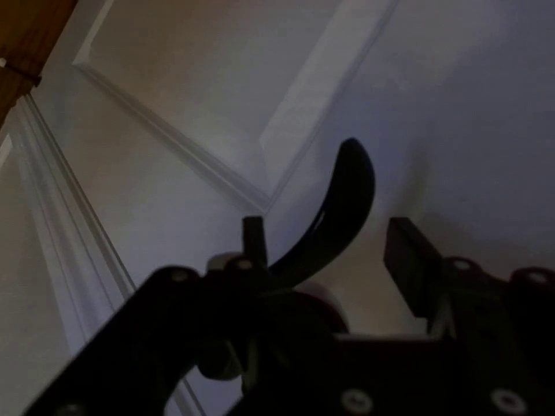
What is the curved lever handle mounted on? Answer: It is mounted on the pale panelled door.
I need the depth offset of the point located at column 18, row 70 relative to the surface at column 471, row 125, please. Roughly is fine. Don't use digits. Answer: Sixty-three centimetres
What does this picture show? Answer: A dim, tilted view of a pale panelled door with a dark curved lever handle, seen past a black robotic gripper in the foreground.
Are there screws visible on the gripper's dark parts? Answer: Yes, several screw heads are visible on the gripper.
